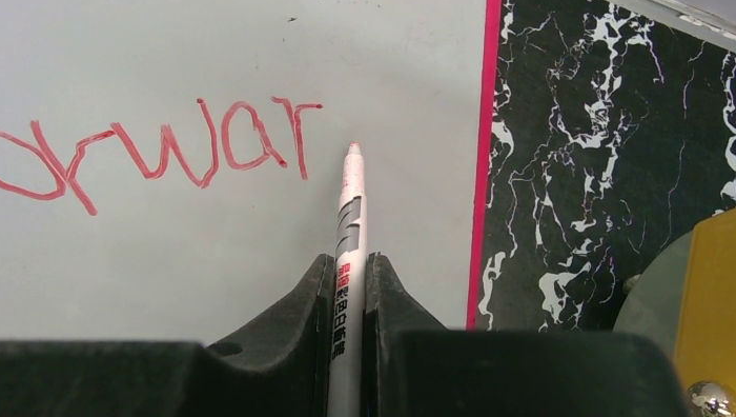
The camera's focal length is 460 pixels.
Judging from the image, how far is the spot at pixel (118, 142) from the spot at pixel (49, 25) (metres)?
0.042 meters

In three-dimensional space, how far apart are the spot at pixel (160, 295) and the spot at pixel (283, 85) (metres)?
0.117 meters

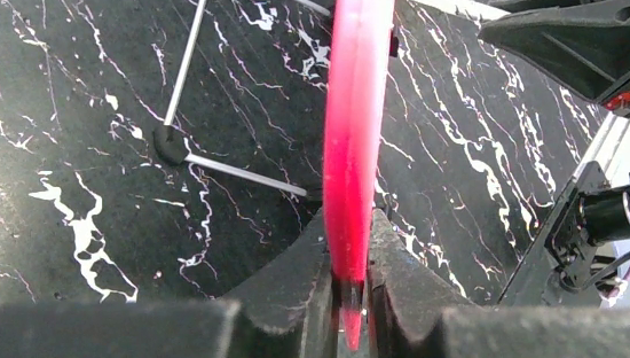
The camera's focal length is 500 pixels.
Judging from the image, how far is the spot at pixel (487, 99) from the spot at pixel (628, 296) (metres)?
0.338 meters

In three-dimensional space, how far apart are the spot at pixel (325, 5) and the spot at pixel (289, 170) (metres)?
0.154 meters

